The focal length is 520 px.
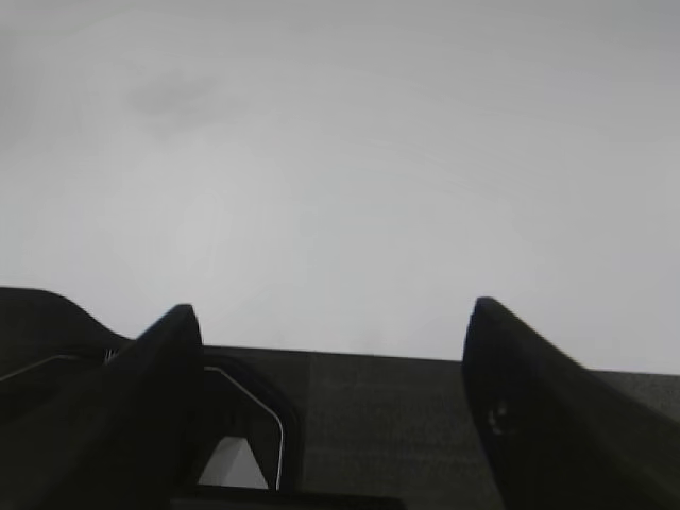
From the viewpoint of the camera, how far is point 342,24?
0.361 m

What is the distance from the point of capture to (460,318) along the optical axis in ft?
1.002

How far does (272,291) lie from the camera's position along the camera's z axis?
313mm

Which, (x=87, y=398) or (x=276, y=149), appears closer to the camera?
(x=87, y=398)

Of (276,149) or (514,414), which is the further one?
(276,149)

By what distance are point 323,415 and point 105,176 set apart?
648mm

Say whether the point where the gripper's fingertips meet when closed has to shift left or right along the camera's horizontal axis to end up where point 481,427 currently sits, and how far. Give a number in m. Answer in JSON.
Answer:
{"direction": "right", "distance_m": 0.031}

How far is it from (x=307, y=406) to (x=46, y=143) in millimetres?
652

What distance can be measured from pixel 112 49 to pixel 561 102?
305 mm

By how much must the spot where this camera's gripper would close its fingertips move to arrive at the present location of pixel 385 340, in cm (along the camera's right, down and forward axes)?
(2.6, 3.6, 18.3)

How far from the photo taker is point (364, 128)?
1.116 ft

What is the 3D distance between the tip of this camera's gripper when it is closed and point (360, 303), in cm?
19.0

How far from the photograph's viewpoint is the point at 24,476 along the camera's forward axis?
0.200ft

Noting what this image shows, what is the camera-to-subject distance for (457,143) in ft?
1.100

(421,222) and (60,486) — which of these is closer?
(60,486)

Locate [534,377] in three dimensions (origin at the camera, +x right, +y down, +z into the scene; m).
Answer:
(0.031, 0.023, 0.085)

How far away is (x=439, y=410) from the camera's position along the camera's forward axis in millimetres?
871

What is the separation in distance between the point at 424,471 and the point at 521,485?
0.850m

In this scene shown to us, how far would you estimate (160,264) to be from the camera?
0.321 meters

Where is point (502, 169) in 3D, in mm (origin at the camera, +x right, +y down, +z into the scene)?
(101, -42, 330)

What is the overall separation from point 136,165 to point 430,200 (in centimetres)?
19.1

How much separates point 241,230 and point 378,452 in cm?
66.3

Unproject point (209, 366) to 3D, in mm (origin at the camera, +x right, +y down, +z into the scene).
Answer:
(-220, 216, 868)

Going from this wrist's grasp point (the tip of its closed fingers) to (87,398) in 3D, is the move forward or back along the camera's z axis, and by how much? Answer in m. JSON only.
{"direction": "back", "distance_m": 0.040}

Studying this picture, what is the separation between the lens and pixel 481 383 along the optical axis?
0.359ft

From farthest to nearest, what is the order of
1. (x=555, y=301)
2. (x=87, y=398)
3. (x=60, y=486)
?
(x=555, y=301), (x=87, y=398), (x=60, y=486)

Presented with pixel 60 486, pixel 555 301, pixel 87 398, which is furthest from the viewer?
pixel 555 301
